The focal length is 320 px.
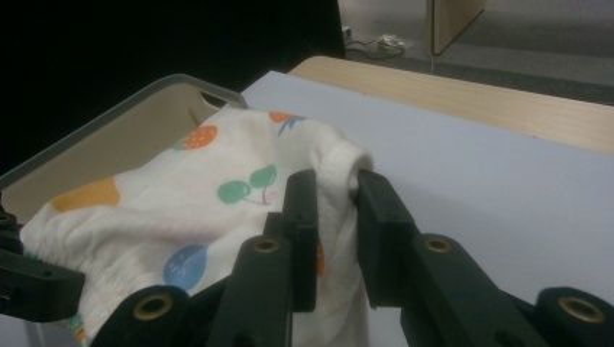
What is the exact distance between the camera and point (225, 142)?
0.17 meters

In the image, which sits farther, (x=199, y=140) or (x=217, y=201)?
(x=199, y=140)

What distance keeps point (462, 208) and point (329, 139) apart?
0.672 ft

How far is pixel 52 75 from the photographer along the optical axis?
790 mm

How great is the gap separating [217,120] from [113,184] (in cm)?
6.3

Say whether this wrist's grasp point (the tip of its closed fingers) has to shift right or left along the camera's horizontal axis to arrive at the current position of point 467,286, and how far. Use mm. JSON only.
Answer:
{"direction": "right", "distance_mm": 20}

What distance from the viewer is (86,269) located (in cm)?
11.0

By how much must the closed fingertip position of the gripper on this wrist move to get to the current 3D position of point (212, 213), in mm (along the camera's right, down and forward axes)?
(-45, 9, 8)

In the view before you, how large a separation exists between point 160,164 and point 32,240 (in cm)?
6.2

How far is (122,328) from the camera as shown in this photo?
0.05 meters

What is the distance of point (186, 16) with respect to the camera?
98.2 cm

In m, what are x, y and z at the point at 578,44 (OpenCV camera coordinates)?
(1.261, -0.600, 1.450)

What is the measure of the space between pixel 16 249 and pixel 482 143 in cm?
35.5

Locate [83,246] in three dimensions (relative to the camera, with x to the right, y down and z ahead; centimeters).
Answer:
(-7.8, 2.6, 11.0)

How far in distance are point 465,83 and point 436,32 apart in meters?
1.38

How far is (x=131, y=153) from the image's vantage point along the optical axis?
421 millimetres

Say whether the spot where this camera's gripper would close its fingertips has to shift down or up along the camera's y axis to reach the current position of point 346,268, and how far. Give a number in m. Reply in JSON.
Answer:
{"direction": "down", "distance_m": 0.020}

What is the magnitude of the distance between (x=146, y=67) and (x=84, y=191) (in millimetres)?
971

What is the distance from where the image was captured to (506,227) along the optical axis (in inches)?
9.78

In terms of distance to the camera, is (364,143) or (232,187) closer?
(232,187)

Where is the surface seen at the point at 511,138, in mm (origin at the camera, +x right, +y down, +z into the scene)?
(203, -35, 310)

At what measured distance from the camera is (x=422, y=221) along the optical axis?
0.27 metres

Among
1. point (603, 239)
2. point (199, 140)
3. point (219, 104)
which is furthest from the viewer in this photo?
point (219, 104)

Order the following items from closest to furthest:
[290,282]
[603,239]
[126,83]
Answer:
[290,282] → [603,239] → [126,83]

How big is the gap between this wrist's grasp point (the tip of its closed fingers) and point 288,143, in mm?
37

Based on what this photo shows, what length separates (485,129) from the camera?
0.33 m

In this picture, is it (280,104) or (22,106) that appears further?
(22,106)
